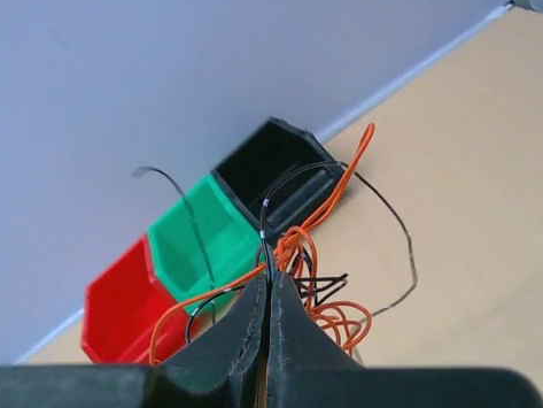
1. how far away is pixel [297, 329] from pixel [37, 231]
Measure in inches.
About 29.8 inches.
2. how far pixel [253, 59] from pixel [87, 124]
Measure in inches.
About 10.0 inches.
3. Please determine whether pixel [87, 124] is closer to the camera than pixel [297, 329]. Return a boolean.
False
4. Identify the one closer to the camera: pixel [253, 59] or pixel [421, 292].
Pixel [421, 292].
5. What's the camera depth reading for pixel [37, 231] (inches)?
About 29.4 inches.
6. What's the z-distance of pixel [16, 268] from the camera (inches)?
About 30.7 inches.
